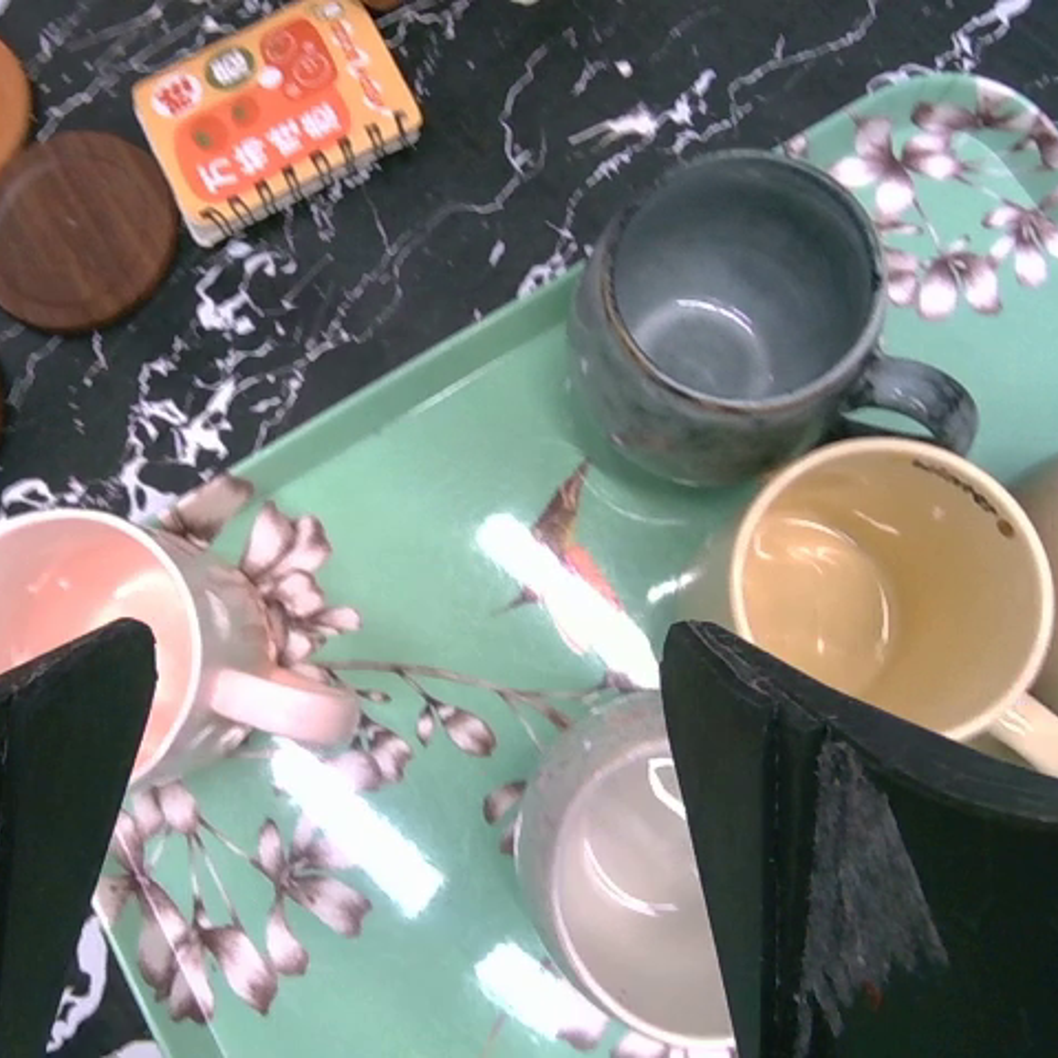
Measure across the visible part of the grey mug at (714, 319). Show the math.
Physical size ≈ 9.0 cm
Opposite edges: (570, 338), (884, 297)
Size in pixels = √((884 - 570)² + (338 - 297)²) = 317 px
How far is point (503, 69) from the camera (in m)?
0.361
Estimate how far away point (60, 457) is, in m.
0.357
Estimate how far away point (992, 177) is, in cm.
33.1
